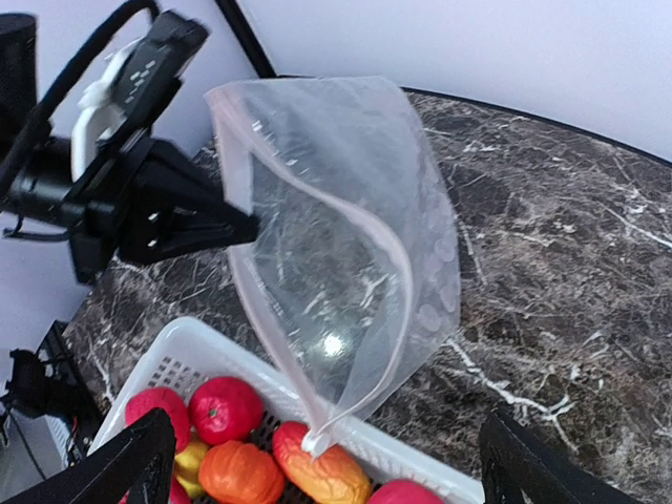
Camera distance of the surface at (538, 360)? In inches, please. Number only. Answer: 12
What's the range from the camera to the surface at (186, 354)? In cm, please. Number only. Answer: 34
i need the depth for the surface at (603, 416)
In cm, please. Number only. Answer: 24
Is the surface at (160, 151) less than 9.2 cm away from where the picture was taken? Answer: No
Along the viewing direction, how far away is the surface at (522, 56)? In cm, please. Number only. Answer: 40
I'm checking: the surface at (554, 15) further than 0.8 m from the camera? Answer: No
